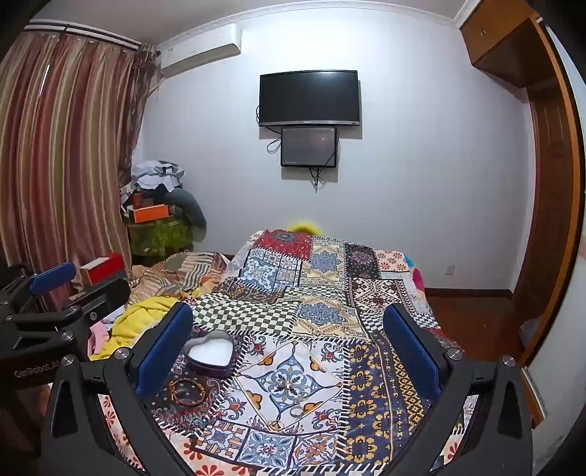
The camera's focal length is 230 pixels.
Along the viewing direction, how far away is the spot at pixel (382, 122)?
135.0 centimetres
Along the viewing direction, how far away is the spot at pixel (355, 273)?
83.5 centimetres
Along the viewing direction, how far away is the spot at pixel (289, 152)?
150.9 centimetres
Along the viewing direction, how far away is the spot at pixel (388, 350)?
35.1 centimetres
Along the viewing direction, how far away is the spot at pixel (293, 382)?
33.9 centimetres
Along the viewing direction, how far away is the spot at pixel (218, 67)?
149.3 centimetres
